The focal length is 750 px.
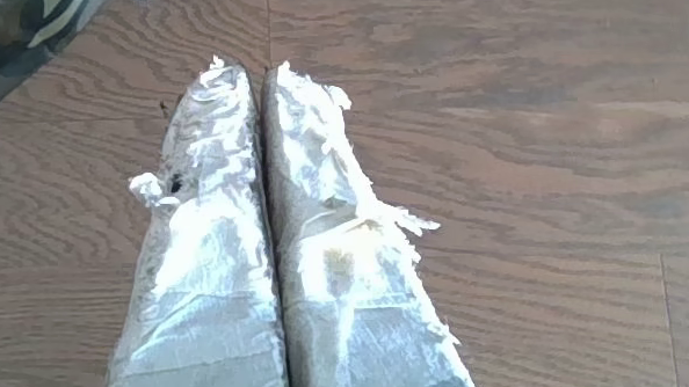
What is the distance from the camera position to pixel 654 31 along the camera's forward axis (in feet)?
2.33

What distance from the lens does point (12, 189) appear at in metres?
0.62

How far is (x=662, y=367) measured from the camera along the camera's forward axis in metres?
0.68

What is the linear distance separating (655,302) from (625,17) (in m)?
0.25

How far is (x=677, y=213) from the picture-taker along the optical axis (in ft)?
2.28

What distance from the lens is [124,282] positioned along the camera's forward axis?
0.63 meters

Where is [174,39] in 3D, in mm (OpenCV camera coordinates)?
(-155, -140, 658)

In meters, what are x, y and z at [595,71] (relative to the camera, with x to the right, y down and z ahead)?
(0.213, -0.108, 0.700)

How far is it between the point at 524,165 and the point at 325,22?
0.21 m

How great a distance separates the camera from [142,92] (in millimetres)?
649

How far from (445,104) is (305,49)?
132 mm

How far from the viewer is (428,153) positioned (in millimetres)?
673

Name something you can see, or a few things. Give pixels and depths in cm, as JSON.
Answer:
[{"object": "camouflage bag", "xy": [26, 22], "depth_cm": 54.4}]

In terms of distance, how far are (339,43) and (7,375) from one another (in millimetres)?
412

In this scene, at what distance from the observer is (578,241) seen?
680mm
